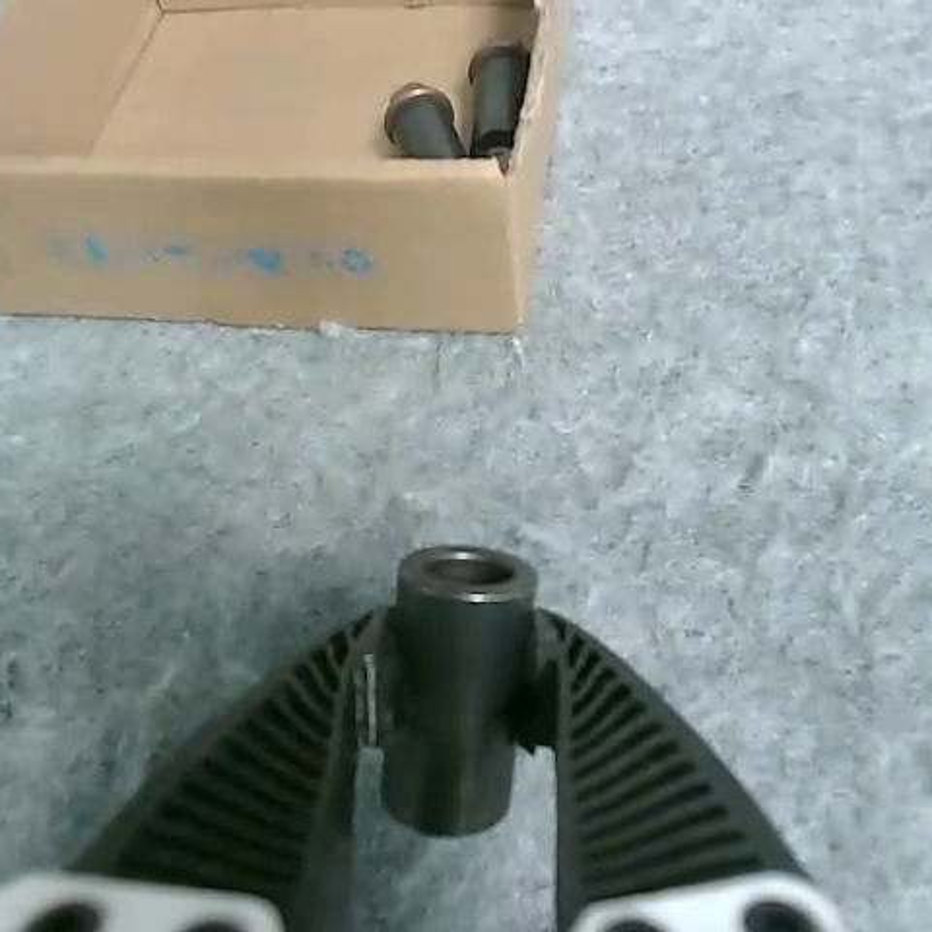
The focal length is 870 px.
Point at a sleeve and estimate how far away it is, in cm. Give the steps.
Position in the image: (459, 701)
Opposite edges: (456, 546), (456, 835)
Size in pixels = 835 − 546 = 289 px
Physical size ≈ 4.1 cm
Depth = focal length × physical size / size in pixels = 870 × 4.1 / 289 = 12.3 cm
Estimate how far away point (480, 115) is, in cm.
24.7
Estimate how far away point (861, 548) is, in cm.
18.3
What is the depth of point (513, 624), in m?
0.120
